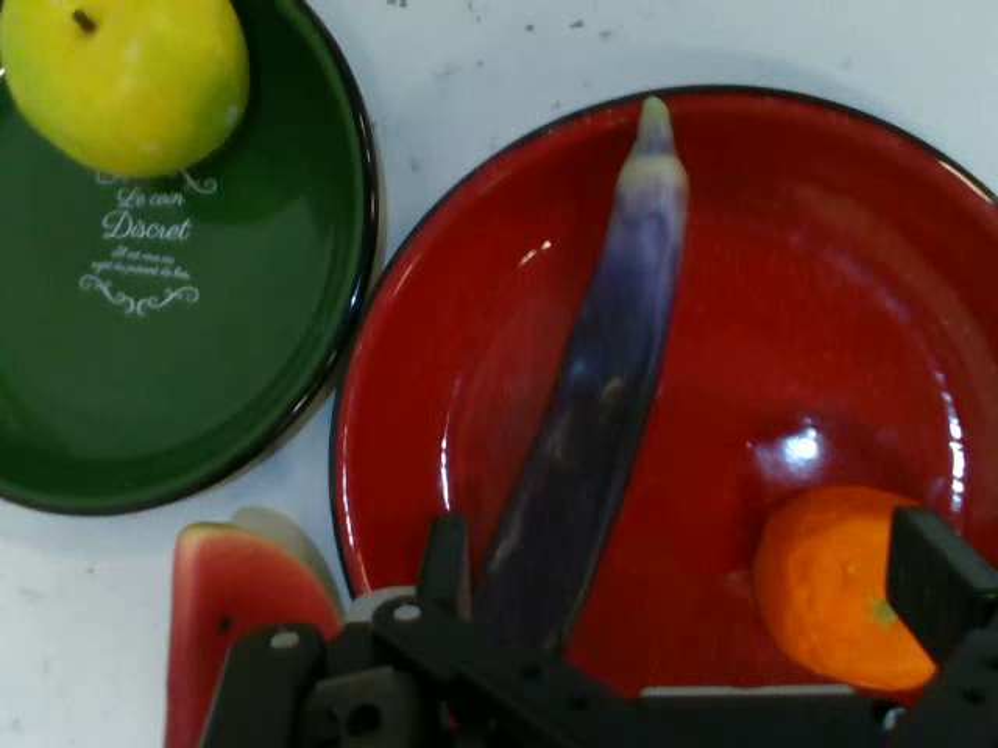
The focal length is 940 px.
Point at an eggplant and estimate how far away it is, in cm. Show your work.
Pixel: (601, 374)
Opposite edges: (565, 366), (651, 395)
Size in the image = √((651 − 565)² + (395 − 366)²) = 91 px
Actual size ≈ 2.9 cm
Distance from the camera = focal length × actual size / size in the image = 940 × 2.9 / 91 = 30.0 cm
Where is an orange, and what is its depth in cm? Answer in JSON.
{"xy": [827, 586], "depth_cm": 27.0}
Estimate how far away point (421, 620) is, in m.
0.126
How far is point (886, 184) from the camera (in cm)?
30.5
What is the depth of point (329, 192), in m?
0.359
